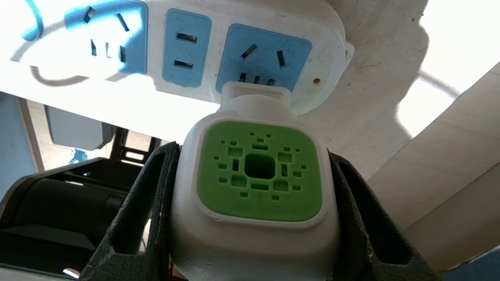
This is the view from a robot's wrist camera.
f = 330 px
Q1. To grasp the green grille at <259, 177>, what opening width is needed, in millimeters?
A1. about 38 millimeters

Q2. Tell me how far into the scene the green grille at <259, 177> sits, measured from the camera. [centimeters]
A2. about 11.0 centimeters

